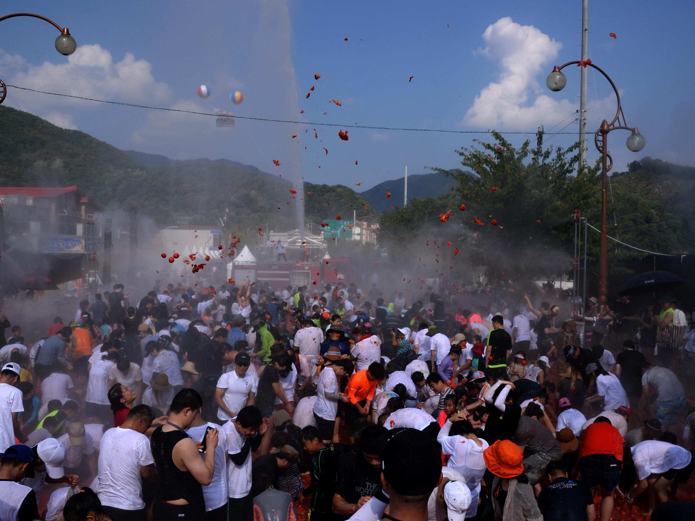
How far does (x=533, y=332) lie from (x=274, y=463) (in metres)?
9.22

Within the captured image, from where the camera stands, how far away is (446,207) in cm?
3469

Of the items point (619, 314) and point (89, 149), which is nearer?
point (619, 314)

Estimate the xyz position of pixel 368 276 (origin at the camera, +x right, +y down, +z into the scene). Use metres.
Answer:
(1.37, 1.05, 34.48)

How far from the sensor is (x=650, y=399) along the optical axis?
8.12 metres

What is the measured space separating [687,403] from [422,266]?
25965 mm

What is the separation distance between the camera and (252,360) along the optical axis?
9.16 meters

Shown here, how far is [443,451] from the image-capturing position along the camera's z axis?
4784 millimetres

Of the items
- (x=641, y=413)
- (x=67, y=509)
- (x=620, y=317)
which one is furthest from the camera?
(x=620, y=317)

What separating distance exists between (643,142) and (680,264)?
708cm

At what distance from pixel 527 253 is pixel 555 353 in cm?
766

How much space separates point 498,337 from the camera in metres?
8.76

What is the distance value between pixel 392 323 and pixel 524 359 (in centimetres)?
463

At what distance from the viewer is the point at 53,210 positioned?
38.0m

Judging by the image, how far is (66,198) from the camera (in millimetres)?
39412

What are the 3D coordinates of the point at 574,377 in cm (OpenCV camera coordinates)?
(349, 180, 813)

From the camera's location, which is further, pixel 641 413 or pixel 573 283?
pixel 573 283

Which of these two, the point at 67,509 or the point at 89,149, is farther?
the point at 89,149

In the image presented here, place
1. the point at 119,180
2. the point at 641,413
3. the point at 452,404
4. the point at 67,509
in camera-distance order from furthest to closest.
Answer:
1. the point at 119,180
2. the point at 641,413
3. the point at 452,404
4. the point at 67,509

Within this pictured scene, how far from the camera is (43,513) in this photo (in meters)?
5.44

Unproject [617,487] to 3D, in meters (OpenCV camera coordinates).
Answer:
(2.94, 2.47, 5.74)

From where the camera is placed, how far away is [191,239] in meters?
54.9

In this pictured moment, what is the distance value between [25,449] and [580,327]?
11.1 m
